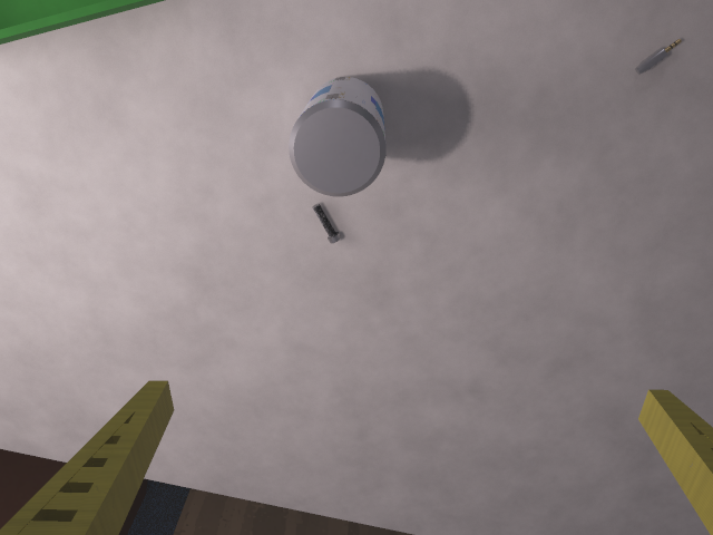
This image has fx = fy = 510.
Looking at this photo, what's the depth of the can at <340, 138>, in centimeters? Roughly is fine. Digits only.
34
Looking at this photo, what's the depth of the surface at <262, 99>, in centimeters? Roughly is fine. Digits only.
45
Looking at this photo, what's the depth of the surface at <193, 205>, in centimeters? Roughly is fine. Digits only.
50
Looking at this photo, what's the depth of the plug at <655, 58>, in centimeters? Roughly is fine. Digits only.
41
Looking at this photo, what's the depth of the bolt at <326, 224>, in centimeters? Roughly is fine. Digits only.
49
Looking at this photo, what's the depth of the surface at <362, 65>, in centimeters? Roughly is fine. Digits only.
43
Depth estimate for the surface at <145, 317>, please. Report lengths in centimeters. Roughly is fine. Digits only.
56
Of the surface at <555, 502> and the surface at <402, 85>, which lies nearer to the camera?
surface at <402, 85>
